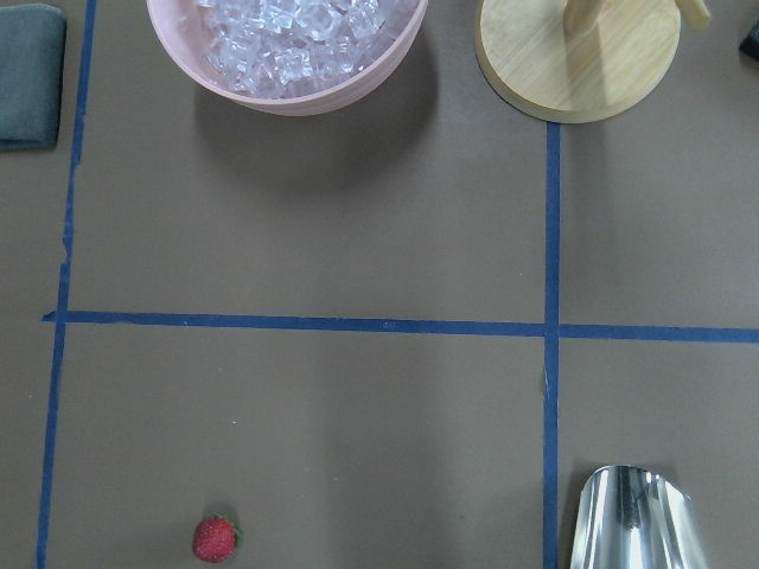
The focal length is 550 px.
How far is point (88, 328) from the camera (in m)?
0.459
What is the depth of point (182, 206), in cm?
45.6
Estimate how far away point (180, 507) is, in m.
0.433
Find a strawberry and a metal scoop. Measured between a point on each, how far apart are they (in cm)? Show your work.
Strawberry: at (217, 536), depth ≈ 40.2 cm
Metal scoop: at (636, 524), depth ≈ 36.9 cm
Offset across the image ≈ 29.3 cm
Depth offset = 40.2 - 36.9 = 3.3 cm
Total distance = √(offset across the image² + depth offset²) = √(29.3² + 3.3²) = 29.5 cm
